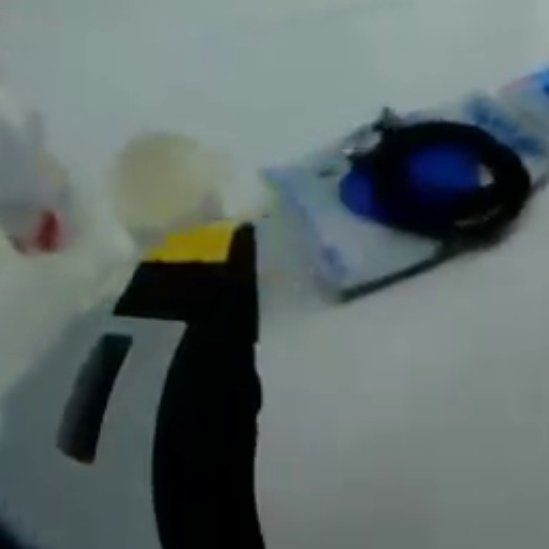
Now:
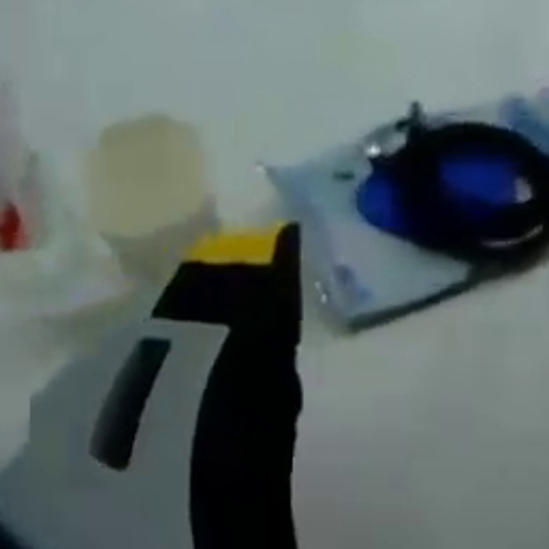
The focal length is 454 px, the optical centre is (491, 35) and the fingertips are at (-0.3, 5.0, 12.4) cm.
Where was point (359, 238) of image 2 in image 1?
[342, 224]
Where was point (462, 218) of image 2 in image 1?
[430, 203]
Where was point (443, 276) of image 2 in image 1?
[416, 253]
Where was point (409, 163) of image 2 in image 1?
[382, 159]
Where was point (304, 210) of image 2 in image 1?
[292, 203]
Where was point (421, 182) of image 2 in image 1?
[393, 175]
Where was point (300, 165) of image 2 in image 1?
[288, 166]
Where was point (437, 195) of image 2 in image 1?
[408, 185]
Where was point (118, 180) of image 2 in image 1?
[140, 188]
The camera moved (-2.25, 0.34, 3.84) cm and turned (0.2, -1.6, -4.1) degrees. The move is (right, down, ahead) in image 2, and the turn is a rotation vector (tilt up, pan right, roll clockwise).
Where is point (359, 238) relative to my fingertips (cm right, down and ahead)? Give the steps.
In image 1: (342, 224)
Lens distortion: large, but it mostly cancels out here
Without the rotation = (342, 224) rotated by (-0.2, 1.6, 4.1) degrees = (343, 214)
Parallax in y = 214 - 238 = -24 px
Pixels from centre = 214 - 35 = 179 px
Depth = (focal length · move down - pixels from centre · move ahead) / parallax = (454 · 0.34 - 179 · 3.84) / (-24) = (154.36 - 687.36) / (-24) = -533 / (-24) = 22.2 cm
Right of the camera ≈ -7.1 cm
Down from the camera ≈ 11.0 cm
Offset = (right, down, depth) - fingertips = (-7.1, 11.0, 22.2) - (-0.3, 5.0, 12.4) = (-6.8, 6.0, 9.8) cm
Would the fingertips close on that exact spot? no
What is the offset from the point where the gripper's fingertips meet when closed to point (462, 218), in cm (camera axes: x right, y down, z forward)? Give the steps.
In image 1: (430, 203)
Lens distortion: too large to triangulate
Estimated depth ≈ 24.0 cm
Right of the camera ≈ -1.6 cm
Down from the camera ≈ 10.3 cm
Offset = (right, down, depth) - fingertips = (-1.6, 10.3, 24.0) - (-0.3, 5.0, 12.4) = (-1.3, 5.3, 11.6) cm
Would the fingertips close on that exact spot? no
